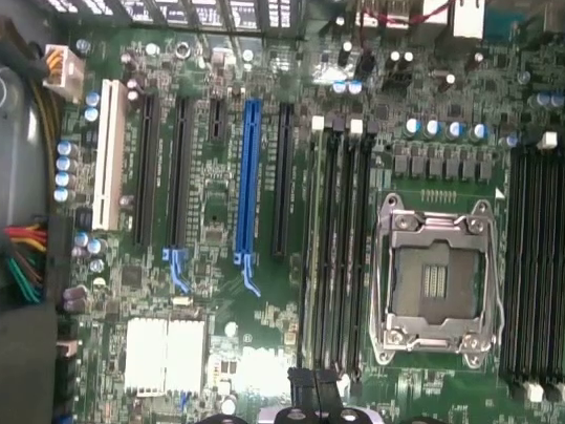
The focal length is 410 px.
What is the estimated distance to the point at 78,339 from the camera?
0.247m

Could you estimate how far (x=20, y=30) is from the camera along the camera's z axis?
225mm

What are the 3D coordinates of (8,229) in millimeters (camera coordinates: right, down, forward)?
(-135, 9, 206)

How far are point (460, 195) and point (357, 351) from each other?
0.114 meters

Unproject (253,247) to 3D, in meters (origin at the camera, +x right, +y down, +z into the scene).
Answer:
(-0.017, 0.021, 0.247)

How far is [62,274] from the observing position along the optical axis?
0.785 ft

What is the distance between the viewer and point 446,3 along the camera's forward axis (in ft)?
0.747

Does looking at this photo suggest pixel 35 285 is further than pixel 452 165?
No

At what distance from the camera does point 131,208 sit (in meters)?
0.249

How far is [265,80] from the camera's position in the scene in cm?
25.5

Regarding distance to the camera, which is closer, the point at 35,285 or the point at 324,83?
the point at 35,285

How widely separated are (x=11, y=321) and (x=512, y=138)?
28.4cm

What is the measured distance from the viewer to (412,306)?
0.801 feet

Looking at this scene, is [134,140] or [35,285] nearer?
[35,285]

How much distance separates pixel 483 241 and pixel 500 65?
0.364 feet

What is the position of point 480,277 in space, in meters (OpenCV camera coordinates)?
(0.121, 0.040, 0.246)

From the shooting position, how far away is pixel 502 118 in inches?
9.92

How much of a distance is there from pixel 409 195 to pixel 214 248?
123mm

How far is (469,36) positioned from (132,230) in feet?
0.727

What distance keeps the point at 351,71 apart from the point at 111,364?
0.230 metres

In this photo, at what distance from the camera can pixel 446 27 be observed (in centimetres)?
23.2
